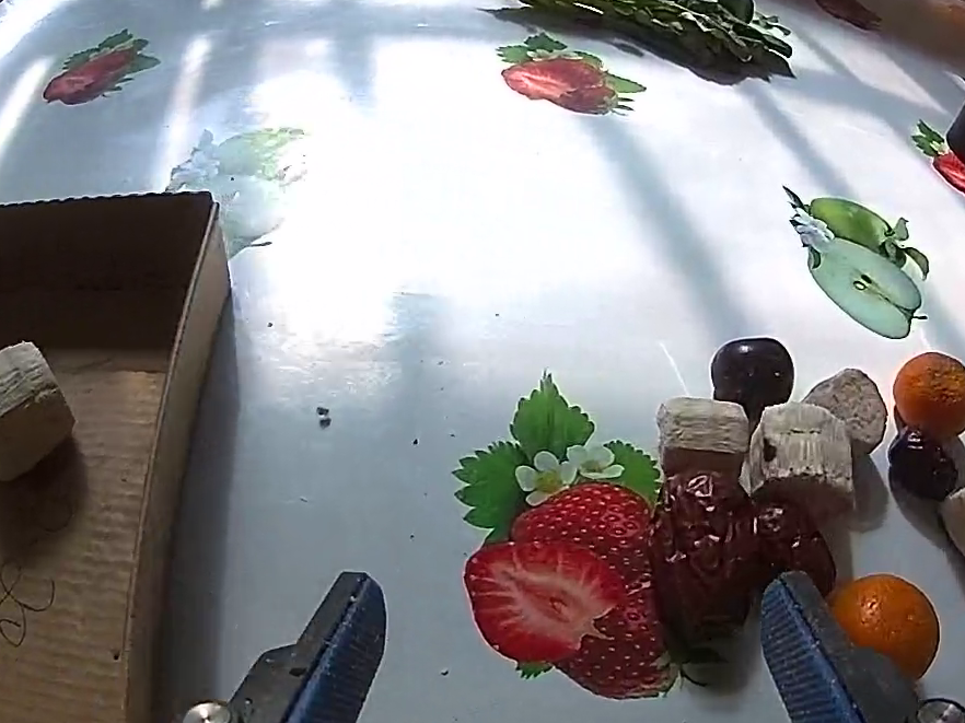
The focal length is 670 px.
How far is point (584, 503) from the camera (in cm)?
18.5
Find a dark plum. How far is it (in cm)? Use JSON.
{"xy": [752, 370], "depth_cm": 20.1}
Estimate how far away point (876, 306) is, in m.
0.262
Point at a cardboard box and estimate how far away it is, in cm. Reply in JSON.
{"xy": [183, 335], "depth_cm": 14.7}
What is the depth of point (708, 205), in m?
0.276
